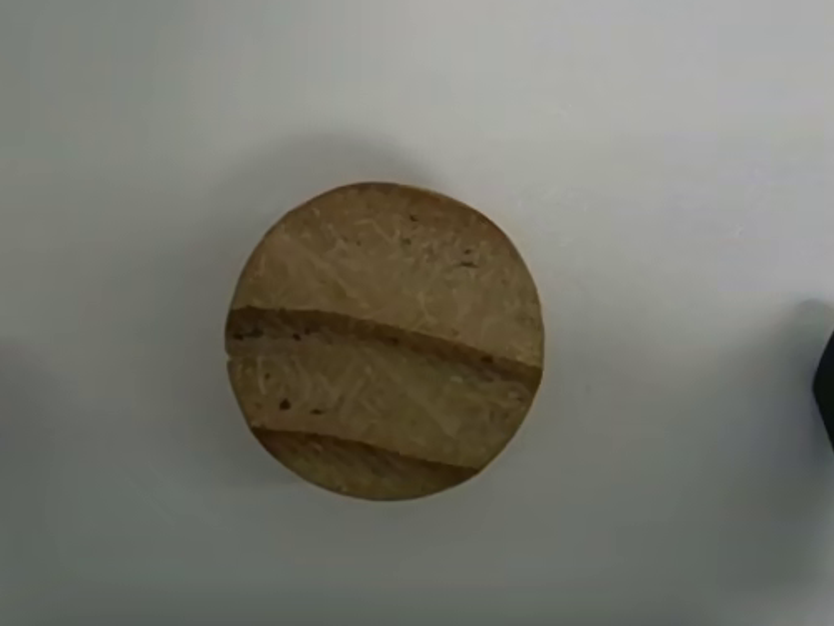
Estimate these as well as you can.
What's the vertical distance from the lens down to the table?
5.2 inches
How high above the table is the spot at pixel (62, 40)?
0.0 inches
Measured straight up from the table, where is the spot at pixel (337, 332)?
0.9 inches
